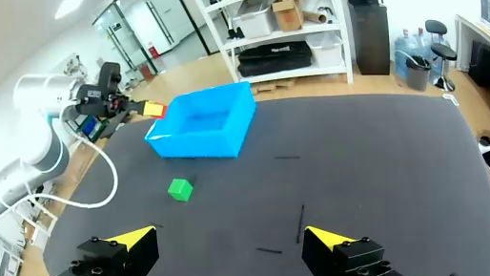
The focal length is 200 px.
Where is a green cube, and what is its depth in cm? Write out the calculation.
Pixel: (179, 188)
Edges: (169, 184), (191, 194)
Apparent size = √((191 - 169)² + (194 - 184)²) = 24 px
Actual size ≈ 4.6 cm
Distance = focal length × actual size / apparent size = 200 × 4.6 / 24 = 38.3 cm
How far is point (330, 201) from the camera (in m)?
0.264
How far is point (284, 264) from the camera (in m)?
0.232
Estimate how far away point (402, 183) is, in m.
0.225
